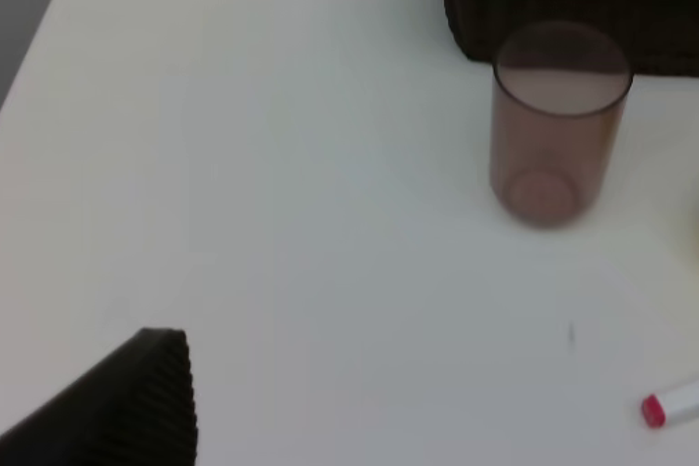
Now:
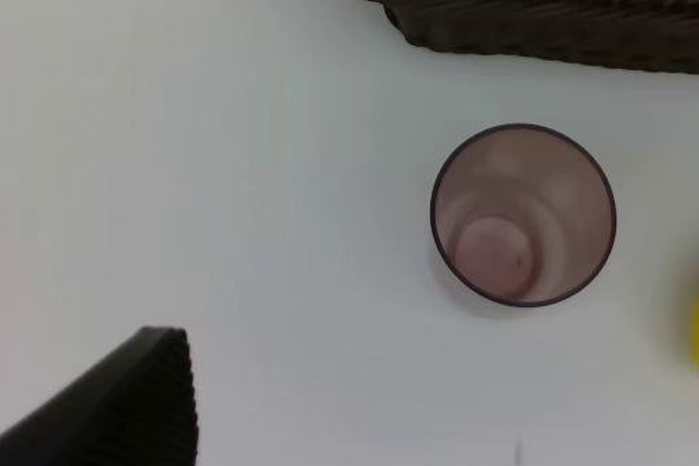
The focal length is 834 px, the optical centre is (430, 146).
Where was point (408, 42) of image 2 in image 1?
[467, 56]
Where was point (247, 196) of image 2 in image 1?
[335, 144]
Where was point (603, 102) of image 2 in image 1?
hidden
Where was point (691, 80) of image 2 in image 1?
[692, 81]
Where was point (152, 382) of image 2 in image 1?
on the gripper
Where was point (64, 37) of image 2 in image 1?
[202, 47]
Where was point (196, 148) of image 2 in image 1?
[297, 114]
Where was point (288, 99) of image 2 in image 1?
[371, 86]
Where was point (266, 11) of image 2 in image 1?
[356, 35]
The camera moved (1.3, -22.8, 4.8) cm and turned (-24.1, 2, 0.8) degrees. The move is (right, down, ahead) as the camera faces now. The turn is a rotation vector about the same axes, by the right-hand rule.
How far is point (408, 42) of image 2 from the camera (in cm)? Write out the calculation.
Match in image 1: (467, 56)
Lens distortion: small
Corrected for the turn = (467, 56) rotated by (24.1, -2, -0.8) degrees = (437, -341)
Disparity in y = -341 - 42 = -383 px
Pixels from centre = -341 - 146 = -487 px
Depth = (focal length * move down - pixels from centre * move ahead) / disparity = (834 * (-22.8) - (-487) * 4.8) / (-383) = (-19015.2 - (-2337.6)) / (-383) = -16677.6 / (-383) = 43.5 cm
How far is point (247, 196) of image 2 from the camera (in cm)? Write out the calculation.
Match in image 1: (335, 144)
Lens distortion: small
Corrected for the turn = (335, 144) rotated by (24.1, -2, -0.8) degrees = (292, -229)
Disparity in y = -229 - 196 = -425 px
Pixels from centre = -229 - 146 = -375 px
Depth = (focal length * move down - pixels from centre * move ahead) / disparity = (834 * (-22.8) - (-375) * 4.8) / (-425) = (-19015.2 - (-1800)) / (-425) = -17215.2 / (-425) = 40.5 cm
